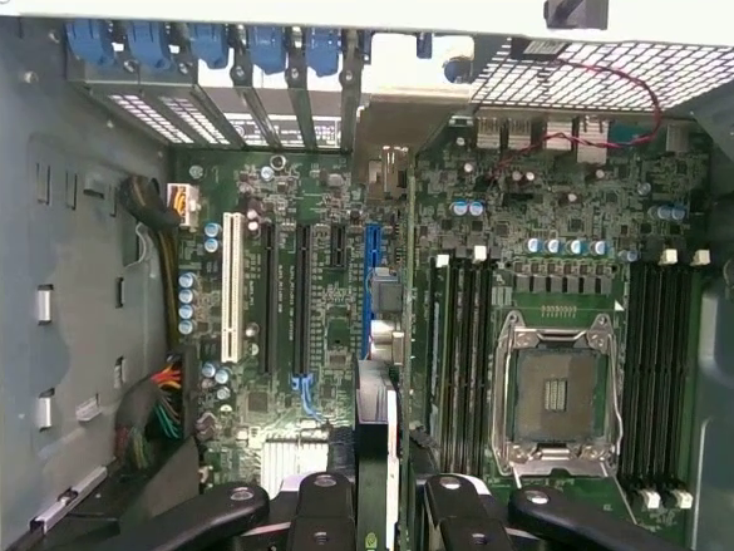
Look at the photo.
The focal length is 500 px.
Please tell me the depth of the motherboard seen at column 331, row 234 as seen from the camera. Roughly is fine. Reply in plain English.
The distance between the camera and the motherboard seen at column 331, row 234 comes out to 30cm.
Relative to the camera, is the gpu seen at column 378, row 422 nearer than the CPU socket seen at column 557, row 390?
Yes
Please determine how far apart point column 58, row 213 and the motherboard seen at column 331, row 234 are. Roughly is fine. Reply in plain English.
The 3D distance between point column 58, row 213 and the motherboard seen at column 331, row 234 comes to 15cm.
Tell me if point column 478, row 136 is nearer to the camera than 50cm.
Yes
